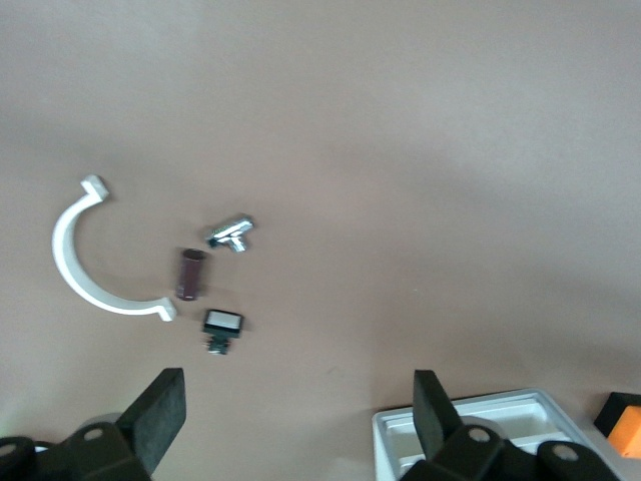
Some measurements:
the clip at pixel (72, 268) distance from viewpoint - 47.7 cm
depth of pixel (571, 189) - 51.1 cm
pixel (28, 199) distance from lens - 45.5 cm
